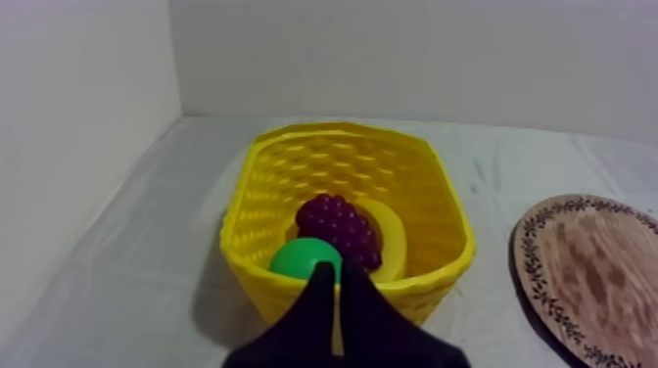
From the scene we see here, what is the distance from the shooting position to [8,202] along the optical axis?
0.303m

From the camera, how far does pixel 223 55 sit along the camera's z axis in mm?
674

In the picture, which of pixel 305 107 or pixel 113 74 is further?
pixel 305 107

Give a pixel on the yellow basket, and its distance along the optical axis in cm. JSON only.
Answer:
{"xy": [284, 176], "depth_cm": 42.0}

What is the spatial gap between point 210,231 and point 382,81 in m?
0.409

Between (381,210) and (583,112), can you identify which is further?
(583,112)

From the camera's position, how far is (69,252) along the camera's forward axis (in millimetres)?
409

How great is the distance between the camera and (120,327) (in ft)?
1.047

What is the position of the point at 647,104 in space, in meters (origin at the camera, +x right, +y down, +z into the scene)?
(0.676, -0.176, 0.575)

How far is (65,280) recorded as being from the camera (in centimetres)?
36.9

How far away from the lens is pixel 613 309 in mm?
289

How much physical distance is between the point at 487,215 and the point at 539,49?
368 millimetres

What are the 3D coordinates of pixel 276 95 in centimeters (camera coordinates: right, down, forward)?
(-9.9, -17.5, 70.7)

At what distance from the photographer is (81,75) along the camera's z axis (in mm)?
418

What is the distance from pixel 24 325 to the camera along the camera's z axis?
1.006 ft

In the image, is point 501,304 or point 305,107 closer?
point 501,304

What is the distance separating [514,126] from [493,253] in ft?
1.232

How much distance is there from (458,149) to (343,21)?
29.4 cm
